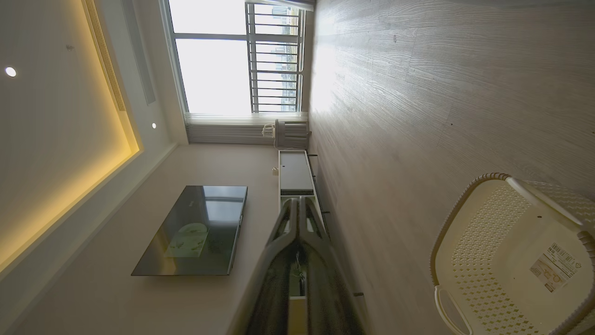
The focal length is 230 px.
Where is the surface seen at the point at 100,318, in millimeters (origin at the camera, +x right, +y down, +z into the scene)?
(-1256, 977, 1394)

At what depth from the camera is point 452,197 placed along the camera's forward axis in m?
0.645

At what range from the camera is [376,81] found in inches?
44.58

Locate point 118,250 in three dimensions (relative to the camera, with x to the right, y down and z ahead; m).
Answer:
(-1.492, 0.706, 1.871)

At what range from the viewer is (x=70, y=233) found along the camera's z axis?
1977 mm

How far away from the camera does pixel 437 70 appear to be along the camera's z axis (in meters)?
0.693

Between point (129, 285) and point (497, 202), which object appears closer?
point (497, 202)

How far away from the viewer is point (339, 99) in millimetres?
1803

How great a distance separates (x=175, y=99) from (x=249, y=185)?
207.1 cm

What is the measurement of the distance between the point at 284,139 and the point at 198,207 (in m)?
1.442

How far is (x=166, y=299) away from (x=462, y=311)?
1705 mm

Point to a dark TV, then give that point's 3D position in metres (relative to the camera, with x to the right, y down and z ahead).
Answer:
(195, 230), at (-0.859, 0.548, 1.928)

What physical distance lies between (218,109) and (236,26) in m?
1.271

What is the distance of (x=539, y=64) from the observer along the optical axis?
404 millimetres

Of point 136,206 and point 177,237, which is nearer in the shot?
point 177,237

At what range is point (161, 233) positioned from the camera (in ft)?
6.232

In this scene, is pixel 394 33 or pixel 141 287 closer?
pixel 394 33

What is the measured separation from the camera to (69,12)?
7.440 ft
